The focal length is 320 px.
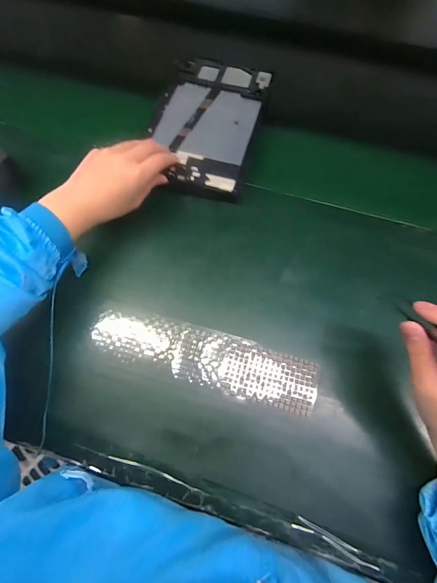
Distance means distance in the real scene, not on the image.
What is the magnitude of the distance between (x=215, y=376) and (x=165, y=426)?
7.5cm

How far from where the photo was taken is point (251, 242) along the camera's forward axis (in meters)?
0.418

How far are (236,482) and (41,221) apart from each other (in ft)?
1.093

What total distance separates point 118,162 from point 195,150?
0.402 ft

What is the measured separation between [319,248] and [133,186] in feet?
0.826

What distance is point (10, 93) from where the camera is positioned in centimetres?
59.1

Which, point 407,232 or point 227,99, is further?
point 227,99

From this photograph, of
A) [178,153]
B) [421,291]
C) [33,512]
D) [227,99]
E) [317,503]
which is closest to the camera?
[33,512]

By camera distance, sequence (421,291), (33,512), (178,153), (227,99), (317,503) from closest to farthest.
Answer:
(33,512), (317,503), (421,291), (178,153), (227,99)

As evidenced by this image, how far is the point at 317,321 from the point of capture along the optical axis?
384mm

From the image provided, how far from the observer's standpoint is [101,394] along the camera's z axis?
34.9cm

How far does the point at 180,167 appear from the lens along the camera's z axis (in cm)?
41.6

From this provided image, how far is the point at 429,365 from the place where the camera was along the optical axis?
24.3 centimetres

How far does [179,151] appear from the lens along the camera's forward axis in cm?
43.1

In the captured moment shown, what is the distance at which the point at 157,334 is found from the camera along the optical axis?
0.371m

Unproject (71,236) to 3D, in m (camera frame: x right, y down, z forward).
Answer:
(-0.161, -0.061, 0.345)

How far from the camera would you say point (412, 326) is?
24.0 centimetres

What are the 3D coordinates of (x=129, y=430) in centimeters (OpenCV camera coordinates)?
(-9.6, 15.0, 34.0)

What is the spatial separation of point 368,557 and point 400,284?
0.295 meters

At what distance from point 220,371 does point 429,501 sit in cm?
22.5

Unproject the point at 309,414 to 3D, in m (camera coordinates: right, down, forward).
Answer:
(0.098, 0.132, 0.340)

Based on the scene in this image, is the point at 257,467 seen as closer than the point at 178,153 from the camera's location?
Yes

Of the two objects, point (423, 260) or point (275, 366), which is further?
point (423, 260)
